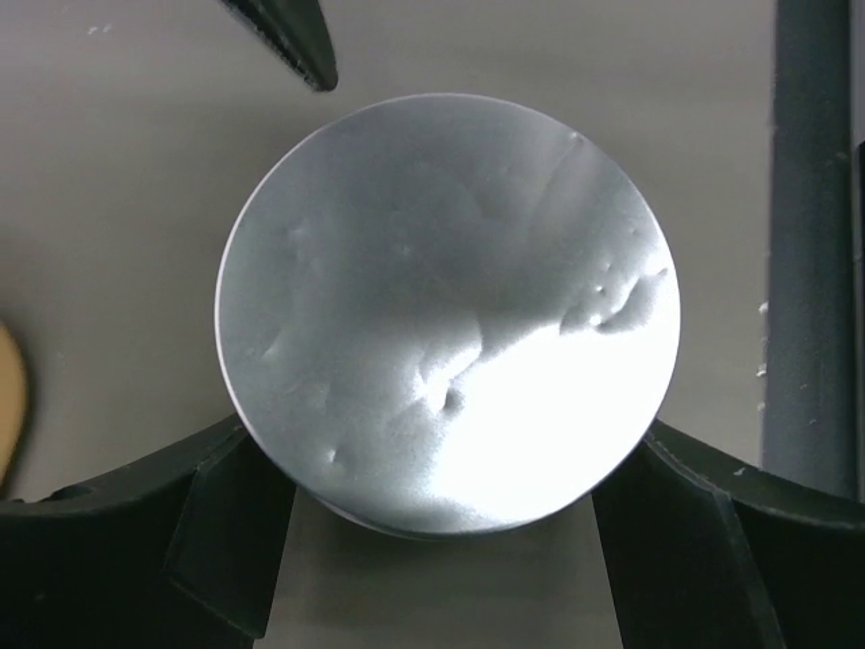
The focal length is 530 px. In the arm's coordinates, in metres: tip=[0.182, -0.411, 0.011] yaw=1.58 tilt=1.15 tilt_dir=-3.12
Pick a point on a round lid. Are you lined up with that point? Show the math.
Round lid: at (449, 287)
Where the gripper would land if lowered straight down: (442, 393)
Offset right in the image ≈ 0.004 m
Offset up in the image ≈ 0.008 m
Image right, in the arm's axes = (cos(yaw), sin(yaw)) = (cos(1.58), sin(1.58)) = (-0.009, 1.000)
Image up, in the arm's axes = (-sin(yaw), cos(yaw)) = (-1.000, -0.009)
Move = offset right × image right + offset up × image up = 0.004 × (-0.009, 1.000) + 0.008 × (-1.000, -0.009) = (-0.008, 0.004) m
New position = tip + move = (0.182, -0.411) + (-0.008, 0.004) = (0.174, -0.407) m
Distance to move = √((-0.008)² + 0.004²) = 0.009 m
Lined up (within 0.02 m)? 0.009 < 0.02, so yes
